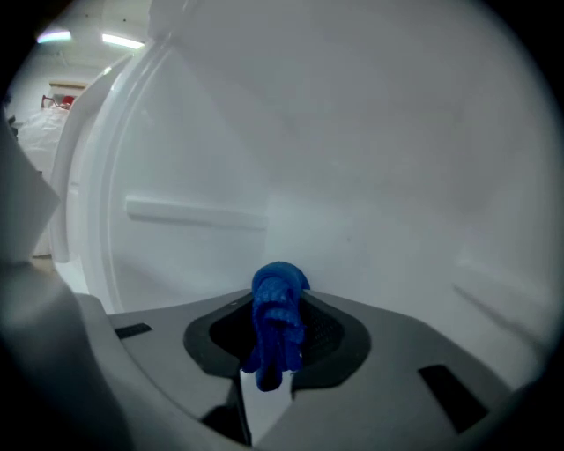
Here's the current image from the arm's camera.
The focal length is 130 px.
camera-to-surface at (x=300, y=302) distance ... 0.090 m
